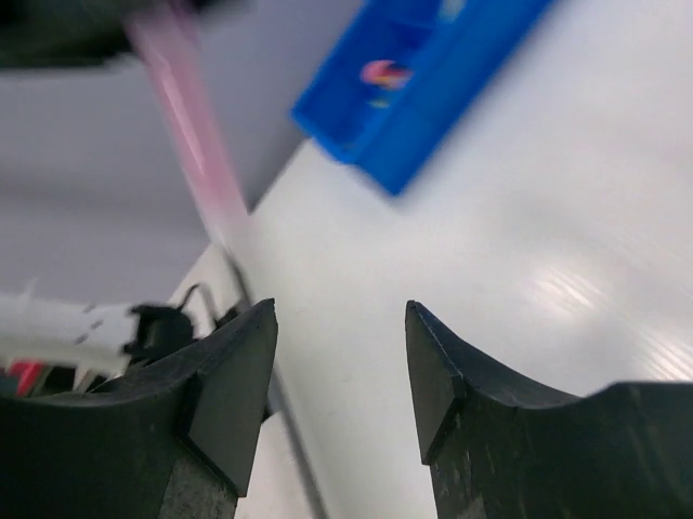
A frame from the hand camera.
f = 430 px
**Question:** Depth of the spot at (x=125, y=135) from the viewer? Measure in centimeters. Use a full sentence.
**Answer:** Relative to the camera, the spot at (x=125, y=135) sits at a depth of 62.5 cm.

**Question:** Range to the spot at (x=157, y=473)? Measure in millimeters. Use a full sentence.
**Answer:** Measured from the camera, the spot at (x=157, y=473) is 64 mm away.

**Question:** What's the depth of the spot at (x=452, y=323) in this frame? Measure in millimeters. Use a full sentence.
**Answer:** Relative to the camera, the spot at (x=452, y=323) sits at a depth of 367 mm.

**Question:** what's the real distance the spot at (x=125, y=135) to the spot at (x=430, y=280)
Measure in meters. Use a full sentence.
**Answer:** The estimated distance from the spot at (x=430, y=280) to the spot at (x=125, y=135) is 0.511 m.

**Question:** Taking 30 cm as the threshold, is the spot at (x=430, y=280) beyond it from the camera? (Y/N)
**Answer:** Y

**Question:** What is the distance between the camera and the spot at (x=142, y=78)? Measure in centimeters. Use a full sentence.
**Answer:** The estimated depth of the spot at (x=142, y=78) from the camera is 59.3 cm.

